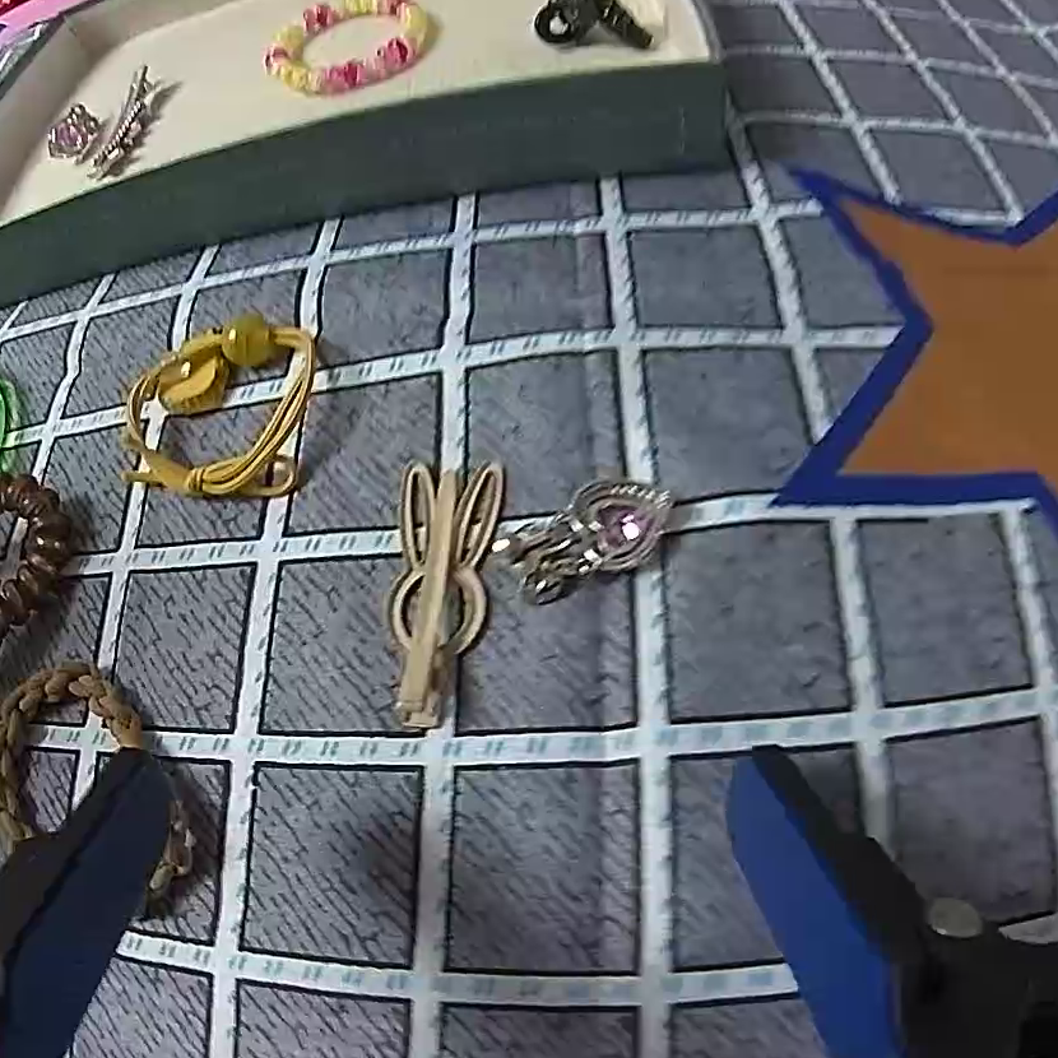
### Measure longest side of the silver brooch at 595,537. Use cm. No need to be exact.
It comes to about 3 cm.

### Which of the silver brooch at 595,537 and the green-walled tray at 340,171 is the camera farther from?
Farther: the green-walled tray

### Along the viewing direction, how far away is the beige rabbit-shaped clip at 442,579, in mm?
Depth: 150 mm.

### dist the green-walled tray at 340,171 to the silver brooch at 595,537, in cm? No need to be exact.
Close to 12 cm.

